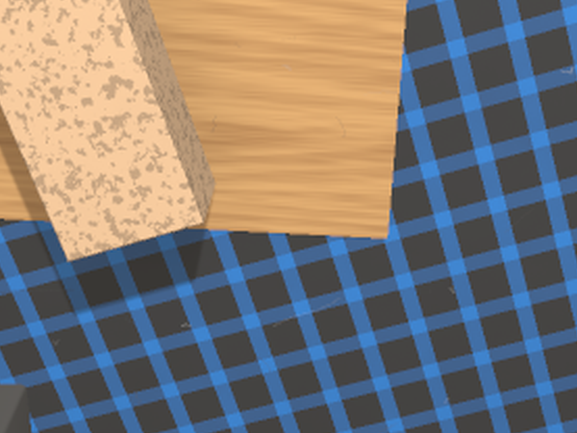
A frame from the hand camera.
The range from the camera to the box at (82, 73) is 39 cm.
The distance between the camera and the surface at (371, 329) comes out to 48 cm.
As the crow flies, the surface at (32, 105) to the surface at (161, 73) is 5 cm.
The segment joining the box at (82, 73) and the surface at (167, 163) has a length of 5 cm.
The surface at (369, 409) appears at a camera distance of 50 cm.
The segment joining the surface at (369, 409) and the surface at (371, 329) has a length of 4 cm.
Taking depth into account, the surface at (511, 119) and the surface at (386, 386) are 14 cm apart.
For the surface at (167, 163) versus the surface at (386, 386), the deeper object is the surface at (386, 386).
